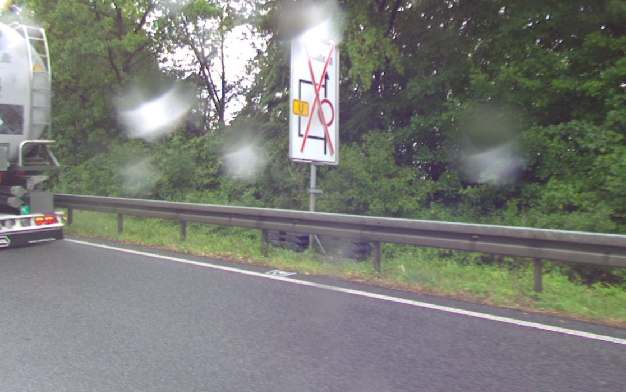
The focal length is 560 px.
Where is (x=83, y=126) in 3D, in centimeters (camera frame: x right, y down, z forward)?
(-374, -110, 888)

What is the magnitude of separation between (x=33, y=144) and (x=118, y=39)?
1257 centimetres

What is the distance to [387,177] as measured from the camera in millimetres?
9665

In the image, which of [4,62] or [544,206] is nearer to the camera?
[4,62]

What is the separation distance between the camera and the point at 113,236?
34.9 ft

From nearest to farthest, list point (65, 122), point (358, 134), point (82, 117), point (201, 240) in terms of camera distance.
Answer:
point (65, 122) < point (82, 117) < point (201, 240) < point (358, 134)

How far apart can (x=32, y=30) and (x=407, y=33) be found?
721 cm

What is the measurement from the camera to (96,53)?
14.8m

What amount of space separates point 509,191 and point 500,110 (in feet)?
4.70

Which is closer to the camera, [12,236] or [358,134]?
[12,236]

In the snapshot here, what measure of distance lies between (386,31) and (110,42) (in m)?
10.2

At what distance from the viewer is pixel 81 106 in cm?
909

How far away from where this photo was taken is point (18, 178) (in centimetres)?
903

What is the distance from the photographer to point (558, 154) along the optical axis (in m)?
9.36

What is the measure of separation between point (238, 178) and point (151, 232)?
2.58 metres

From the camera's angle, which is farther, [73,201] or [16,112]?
[73,201]

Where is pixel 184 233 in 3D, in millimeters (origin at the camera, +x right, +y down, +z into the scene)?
(-2262, 637, 9752)

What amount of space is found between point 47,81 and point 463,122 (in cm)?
690

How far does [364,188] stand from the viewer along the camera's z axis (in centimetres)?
936

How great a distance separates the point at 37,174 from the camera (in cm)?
924

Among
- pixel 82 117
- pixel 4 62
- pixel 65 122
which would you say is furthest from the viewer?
pixel 82 117

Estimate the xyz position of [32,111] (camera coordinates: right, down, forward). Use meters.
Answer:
(-4.36, -1.27, 8.41)

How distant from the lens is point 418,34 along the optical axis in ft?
38.0
